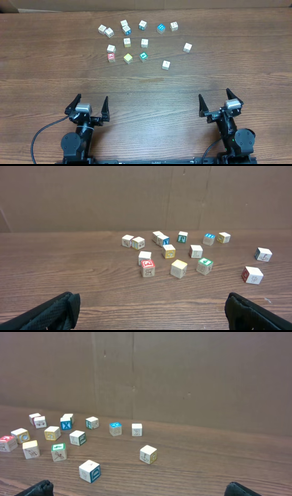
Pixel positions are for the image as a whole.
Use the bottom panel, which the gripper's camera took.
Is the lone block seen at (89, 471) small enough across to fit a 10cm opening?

Yes

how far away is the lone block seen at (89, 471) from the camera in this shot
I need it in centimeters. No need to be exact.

It's roughly 34cm from the lens.

